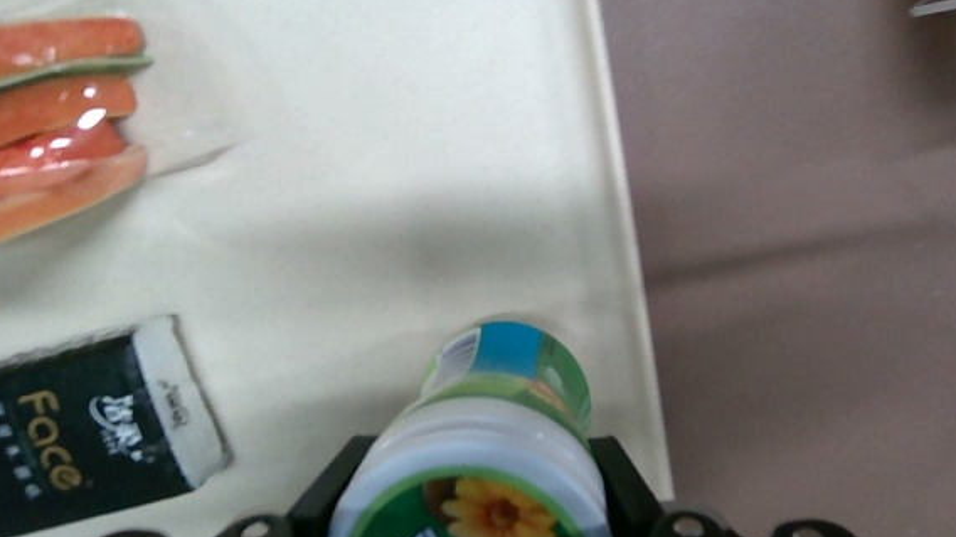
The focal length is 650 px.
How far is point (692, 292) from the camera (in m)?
0.217
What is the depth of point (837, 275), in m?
0.216
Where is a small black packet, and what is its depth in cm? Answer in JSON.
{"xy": [98, 423], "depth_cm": 19.2}
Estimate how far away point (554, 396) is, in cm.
15.0
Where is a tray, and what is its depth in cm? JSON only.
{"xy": [419, 182], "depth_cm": 20.8}
